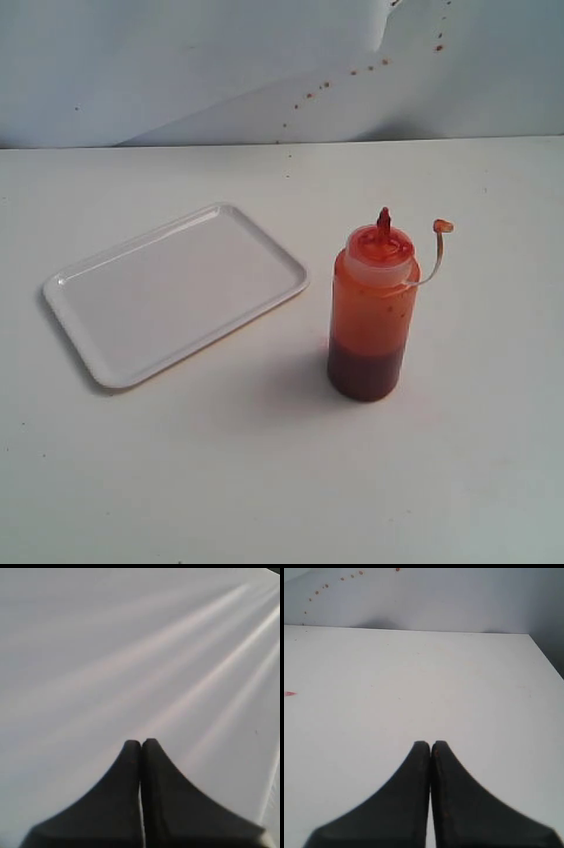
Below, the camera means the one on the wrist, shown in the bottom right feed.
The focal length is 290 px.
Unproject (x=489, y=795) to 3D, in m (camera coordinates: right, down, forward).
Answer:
(0.017, 0.023, 0.077)

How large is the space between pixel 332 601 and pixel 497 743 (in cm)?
51.6

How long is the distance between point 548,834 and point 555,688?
51.3 cm

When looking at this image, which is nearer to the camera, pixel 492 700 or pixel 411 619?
pixel 492 700

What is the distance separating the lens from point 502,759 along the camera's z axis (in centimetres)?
37.1

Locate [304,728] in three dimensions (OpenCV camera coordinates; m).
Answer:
(-0.165, 0.028, 0.401)

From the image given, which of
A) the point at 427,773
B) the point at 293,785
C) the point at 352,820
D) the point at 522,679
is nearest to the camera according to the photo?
the point at 352,820

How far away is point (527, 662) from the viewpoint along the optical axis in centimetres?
59.7

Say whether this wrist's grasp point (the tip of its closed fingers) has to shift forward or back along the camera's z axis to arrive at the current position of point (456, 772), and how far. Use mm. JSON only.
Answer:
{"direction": "back", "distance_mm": 31}

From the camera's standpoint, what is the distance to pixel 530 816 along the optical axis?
0.31 meters

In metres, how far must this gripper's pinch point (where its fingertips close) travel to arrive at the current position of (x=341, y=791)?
0.23

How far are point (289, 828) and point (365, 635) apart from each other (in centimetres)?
48.2

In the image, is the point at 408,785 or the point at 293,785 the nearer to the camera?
the point at 408,785

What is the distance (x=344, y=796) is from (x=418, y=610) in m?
0.51

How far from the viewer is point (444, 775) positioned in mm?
88

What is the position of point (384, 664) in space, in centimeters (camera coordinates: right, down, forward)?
(-7.9, -8.6, 56.2)

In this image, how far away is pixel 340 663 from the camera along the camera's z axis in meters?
0.56

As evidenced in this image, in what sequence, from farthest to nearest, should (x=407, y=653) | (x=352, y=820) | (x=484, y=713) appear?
(x=407, y=653) > (x=484, y=713) > (x=352, y=820)

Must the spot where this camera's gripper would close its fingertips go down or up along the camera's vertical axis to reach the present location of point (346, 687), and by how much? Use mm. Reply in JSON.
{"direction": "up", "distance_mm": 63}

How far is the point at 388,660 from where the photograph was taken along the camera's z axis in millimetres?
577

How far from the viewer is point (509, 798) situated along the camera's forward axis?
12.68 inches

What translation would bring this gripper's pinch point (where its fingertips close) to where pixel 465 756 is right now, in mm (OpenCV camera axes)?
(50, 33, 249)

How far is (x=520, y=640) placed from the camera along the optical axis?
2.281 ft

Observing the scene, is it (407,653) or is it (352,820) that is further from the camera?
(407,653)

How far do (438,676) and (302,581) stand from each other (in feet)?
1.27

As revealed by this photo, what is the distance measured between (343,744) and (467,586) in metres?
0.47

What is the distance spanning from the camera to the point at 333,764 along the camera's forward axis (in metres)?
0.35
